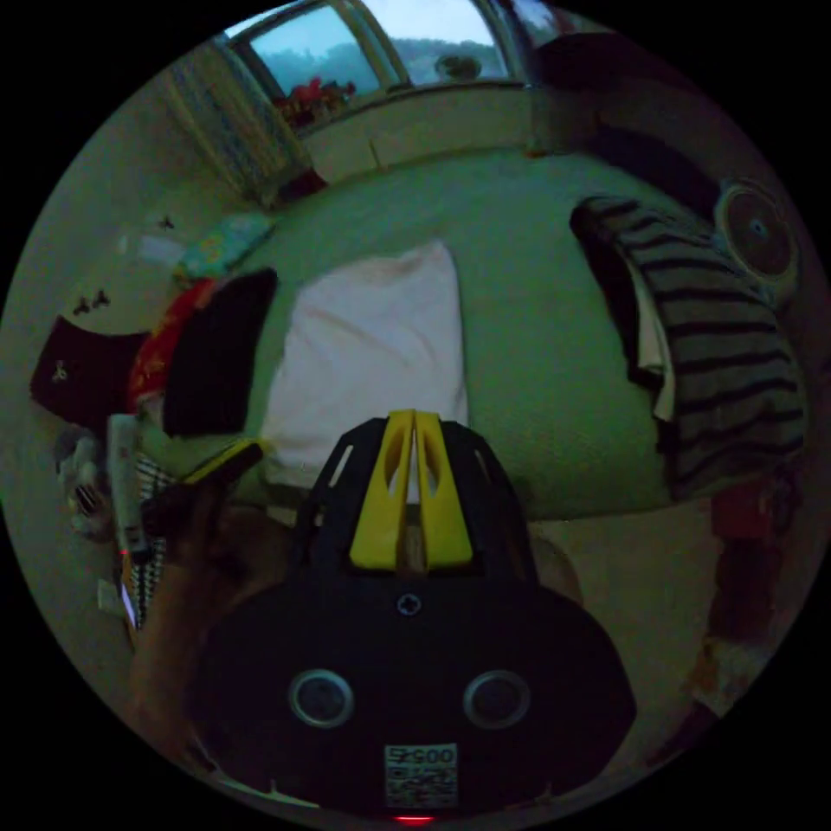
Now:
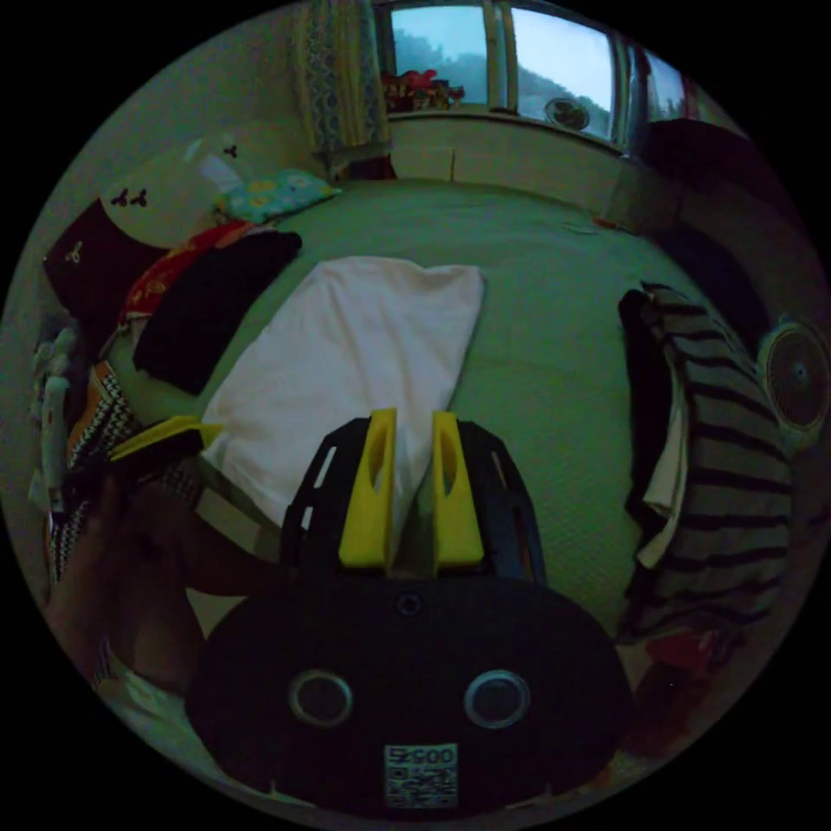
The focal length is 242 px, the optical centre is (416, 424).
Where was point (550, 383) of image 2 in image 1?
[534, 309]
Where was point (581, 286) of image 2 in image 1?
[531, 221]
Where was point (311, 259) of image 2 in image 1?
[291, 285]
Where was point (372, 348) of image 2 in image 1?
[384, 334]
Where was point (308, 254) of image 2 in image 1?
[286, 281]
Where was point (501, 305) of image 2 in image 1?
[471, 262]
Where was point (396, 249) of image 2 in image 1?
[363, 249]
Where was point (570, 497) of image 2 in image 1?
[583, 388]
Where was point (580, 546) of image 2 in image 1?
[606, 423]
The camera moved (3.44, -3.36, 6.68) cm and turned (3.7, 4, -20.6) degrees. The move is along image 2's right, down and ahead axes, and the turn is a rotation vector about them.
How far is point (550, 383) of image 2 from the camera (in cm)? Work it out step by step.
In image 1: (534, 309)
Lens distortion: too large to triangulate
Estimated depth ≈ 31.1 cm
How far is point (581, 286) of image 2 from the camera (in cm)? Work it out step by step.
In image 1: (531, 221)
Lens distortion: too large to triangulate
Estimated depth ≈ 41.8 cm
